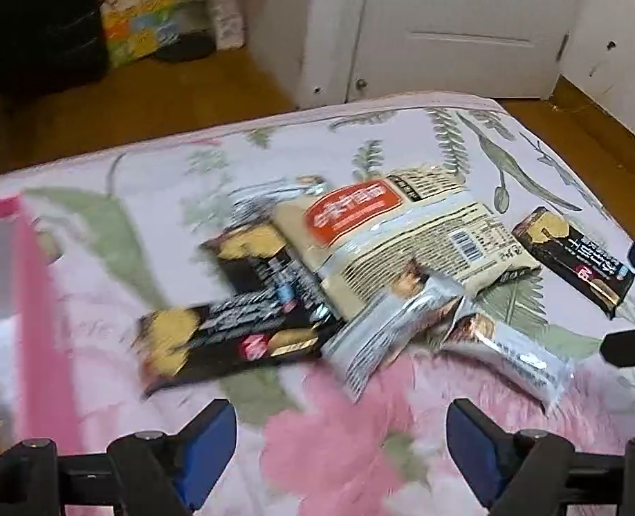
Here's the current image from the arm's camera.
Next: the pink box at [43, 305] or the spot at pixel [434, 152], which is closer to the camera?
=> The pink box at [43, 305]
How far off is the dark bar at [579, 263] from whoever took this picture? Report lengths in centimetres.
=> 41.6 centimetres
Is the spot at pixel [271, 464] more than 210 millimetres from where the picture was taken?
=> Yes
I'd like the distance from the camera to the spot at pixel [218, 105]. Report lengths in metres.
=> 1.434 metres
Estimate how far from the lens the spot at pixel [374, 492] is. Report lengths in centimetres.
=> 28.0 centimetres
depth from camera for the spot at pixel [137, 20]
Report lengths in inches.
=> 59.5 inches
